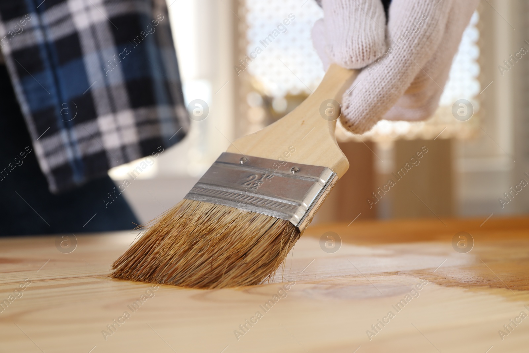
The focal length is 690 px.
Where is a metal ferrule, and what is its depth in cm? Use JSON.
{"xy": [265, 187], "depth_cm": 32.5}
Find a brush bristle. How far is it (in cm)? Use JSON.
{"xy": [208, 247], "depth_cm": 31.4}
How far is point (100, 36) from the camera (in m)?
0.410
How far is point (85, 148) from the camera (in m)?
0.413
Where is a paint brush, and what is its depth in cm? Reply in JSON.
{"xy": [248, 202], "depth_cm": 32.5}
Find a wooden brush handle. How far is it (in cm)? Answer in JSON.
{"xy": [304, 129], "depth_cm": 35.2}
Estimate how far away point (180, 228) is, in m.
0.330
